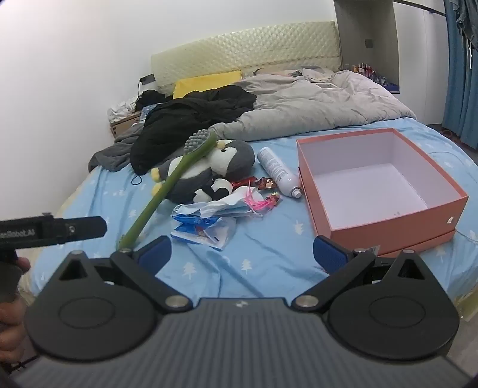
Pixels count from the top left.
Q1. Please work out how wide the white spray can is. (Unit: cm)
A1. 5.1 cm.

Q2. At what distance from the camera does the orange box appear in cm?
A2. 50.8 cm.

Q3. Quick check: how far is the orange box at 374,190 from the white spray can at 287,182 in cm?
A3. 23.5 cm.

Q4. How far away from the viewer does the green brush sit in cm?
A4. 61.7 cm.

